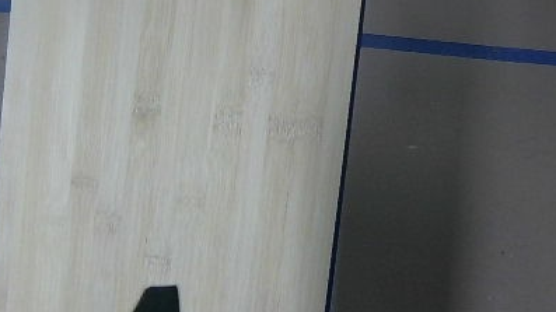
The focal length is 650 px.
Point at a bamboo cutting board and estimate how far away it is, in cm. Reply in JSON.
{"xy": [185, 18], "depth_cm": 45.3}
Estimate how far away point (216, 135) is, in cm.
45.9
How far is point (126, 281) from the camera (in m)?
0.47
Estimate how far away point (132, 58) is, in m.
0.46
